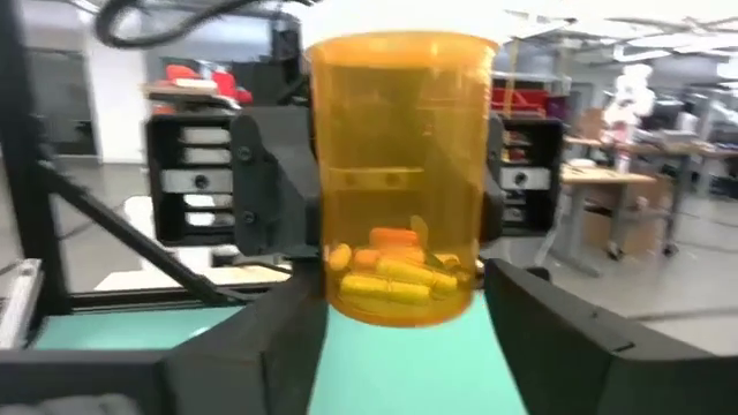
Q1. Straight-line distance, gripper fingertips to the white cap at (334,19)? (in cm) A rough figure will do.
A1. 7 cm

